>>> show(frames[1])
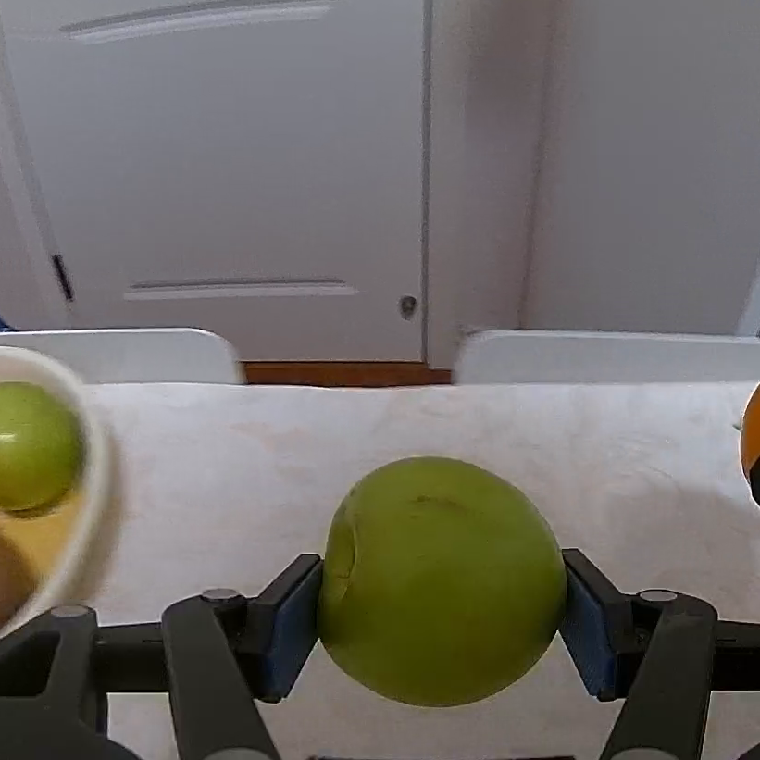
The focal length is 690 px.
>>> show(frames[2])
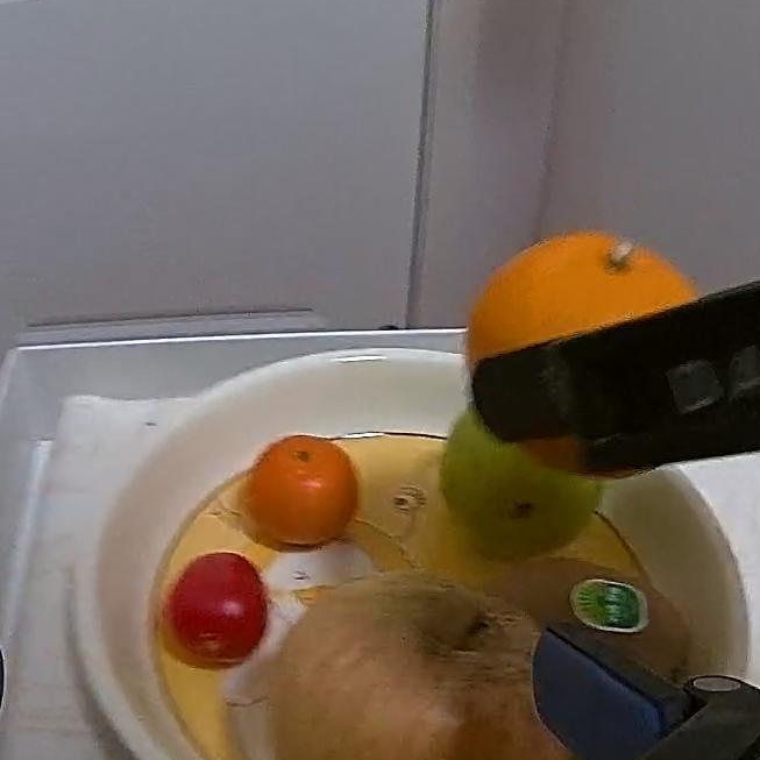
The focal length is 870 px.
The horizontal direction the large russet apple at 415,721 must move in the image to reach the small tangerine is left.
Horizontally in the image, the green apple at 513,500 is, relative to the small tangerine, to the right.
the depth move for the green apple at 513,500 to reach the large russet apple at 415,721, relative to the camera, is closer
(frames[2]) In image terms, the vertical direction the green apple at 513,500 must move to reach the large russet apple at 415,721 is down.
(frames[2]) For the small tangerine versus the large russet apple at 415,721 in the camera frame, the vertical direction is up.
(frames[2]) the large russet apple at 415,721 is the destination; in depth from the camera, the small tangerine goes closer
